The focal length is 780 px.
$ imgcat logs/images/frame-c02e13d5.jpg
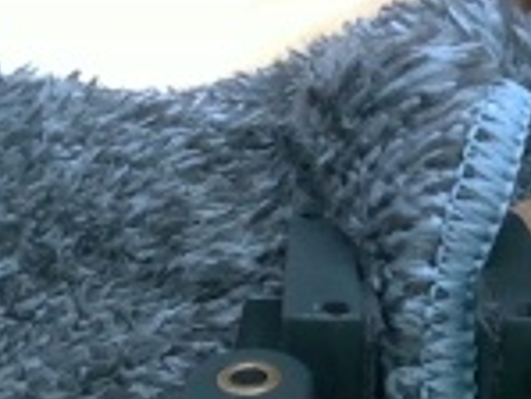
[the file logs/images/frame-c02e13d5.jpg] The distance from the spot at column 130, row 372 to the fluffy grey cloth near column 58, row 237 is 3 cm.
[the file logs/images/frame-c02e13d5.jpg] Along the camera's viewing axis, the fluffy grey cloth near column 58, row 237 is 13 cm out.
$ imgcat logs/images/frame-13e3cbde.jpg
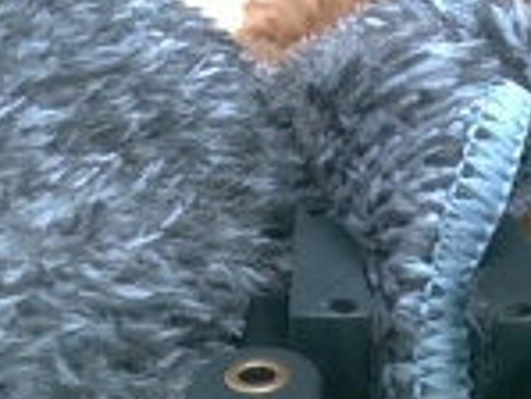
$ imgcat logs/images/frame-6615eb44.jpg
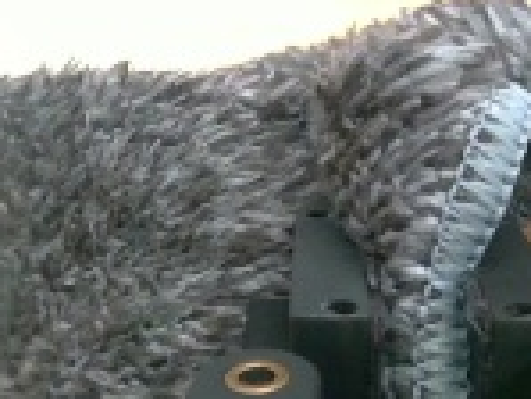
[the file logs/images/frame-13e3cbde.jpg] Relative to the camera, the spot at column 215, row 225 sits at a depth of 14 cm.
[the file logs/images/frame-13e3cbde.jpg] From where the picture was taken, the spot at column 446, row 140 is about 9 cm away.
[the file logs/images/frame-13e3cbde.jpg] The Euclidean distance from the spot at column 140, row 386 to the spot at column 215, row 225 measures 3 cm.
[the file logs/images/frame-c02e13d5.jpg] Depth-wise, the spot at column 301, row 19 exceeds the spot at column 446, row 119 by 23 cm.
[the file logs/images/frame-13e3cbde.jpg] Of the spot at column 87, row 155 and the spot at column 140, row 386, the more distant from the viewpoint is the spot at column 87, row 155.
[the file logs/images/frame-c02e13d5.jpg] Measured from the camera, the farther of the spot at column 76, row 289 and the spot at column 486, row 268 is the spot at column 76, row 289.
